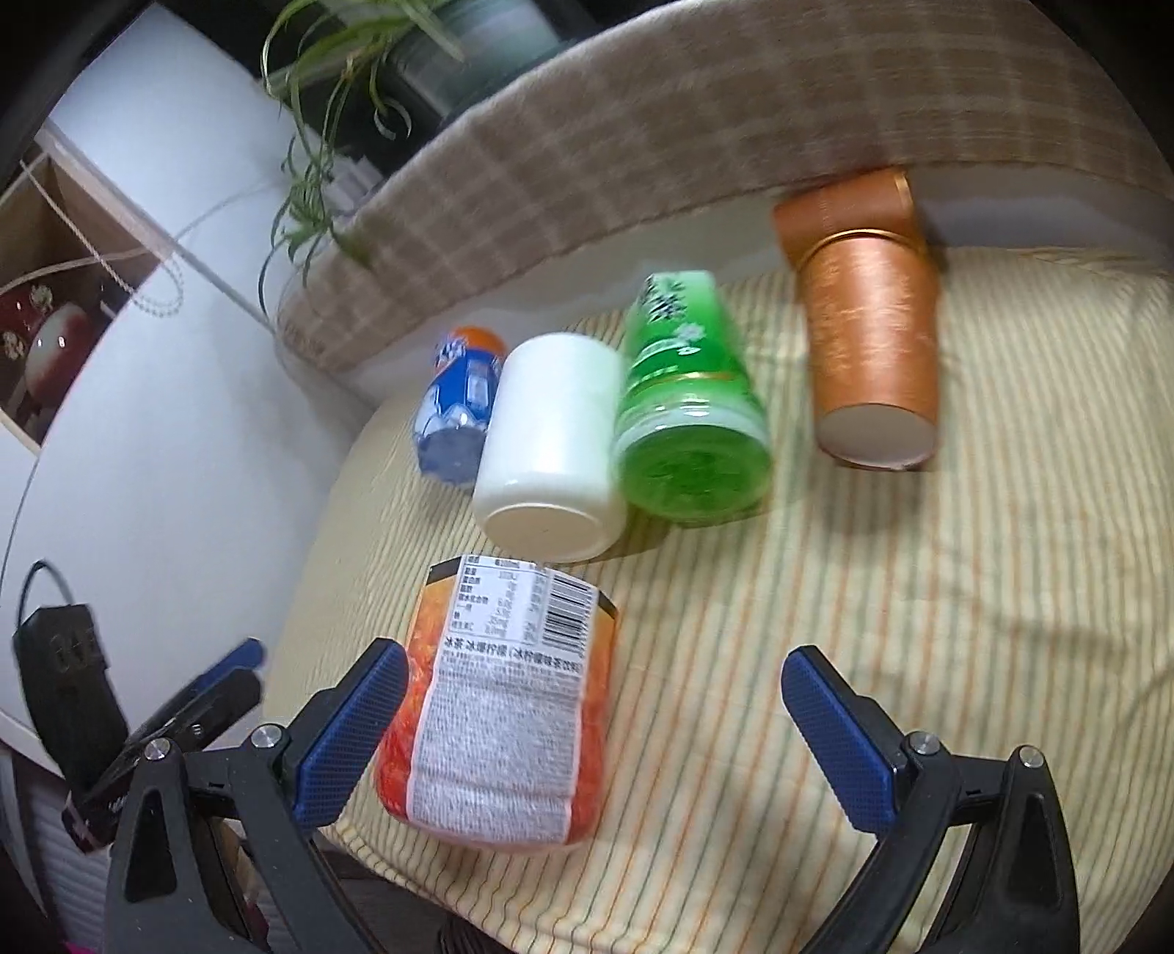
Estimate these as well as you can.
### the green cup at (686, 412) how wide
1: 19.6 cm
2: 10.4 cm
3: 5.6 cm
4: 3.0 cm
3: 5.6 cm

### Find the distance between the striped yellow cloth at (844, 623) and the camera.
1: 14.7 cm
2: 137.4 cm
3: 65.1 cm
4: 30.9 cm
1: 14.7 cm

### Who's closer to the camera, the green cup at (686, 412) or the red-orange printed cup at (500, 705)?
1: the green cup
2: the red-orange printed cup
2: the red-orange printed cup

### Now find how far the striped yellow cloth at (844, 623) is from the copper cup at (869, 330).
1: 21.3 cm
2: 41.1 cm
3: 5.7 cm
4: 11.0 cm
4: 11.0 cm

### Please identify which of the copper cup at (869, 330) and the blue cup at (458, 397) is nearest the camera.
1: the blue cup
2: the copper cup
2: the copper cup

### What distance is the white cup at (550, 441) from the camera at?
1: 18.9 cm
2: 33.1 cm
1: 18.9 cm

